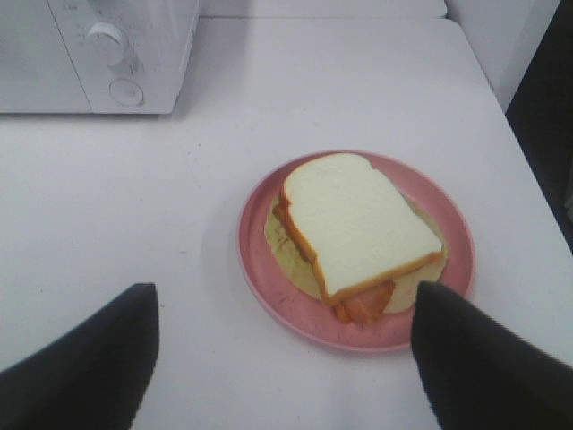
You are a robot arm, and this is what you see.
1. Relative to the pink plate near (301,313), is the gripper on the left side?
yes
2. To end up at the pink plate near (301,313), should the microwave near (76,55) be nudged left or right?
right
3. From the camera's view, compared with the microwave near (76,55), is the sandwich right or left?
right
4. For moving the sandwich to the pink plate near (301,313), state the direction in the image: up or down.
down
